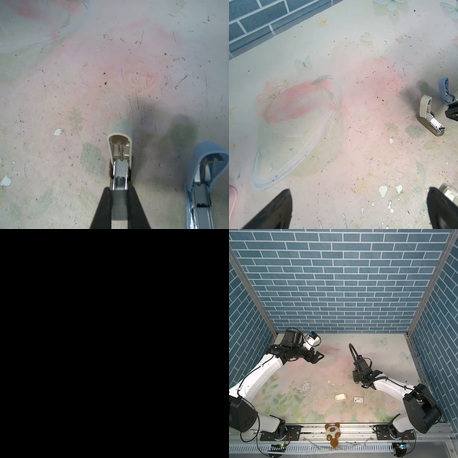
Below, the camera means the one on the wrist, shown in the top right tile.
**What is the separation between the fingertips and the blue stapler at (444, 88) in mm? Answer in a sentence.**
The blue stapler at (444, 88) is 354 mm away.

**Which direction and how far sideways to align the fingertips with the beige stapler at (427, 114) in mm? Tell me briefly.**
Roughly 164 mm to the right.

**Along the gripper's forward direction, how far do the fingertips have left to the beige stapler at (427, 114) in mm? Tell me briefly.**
242 mm.

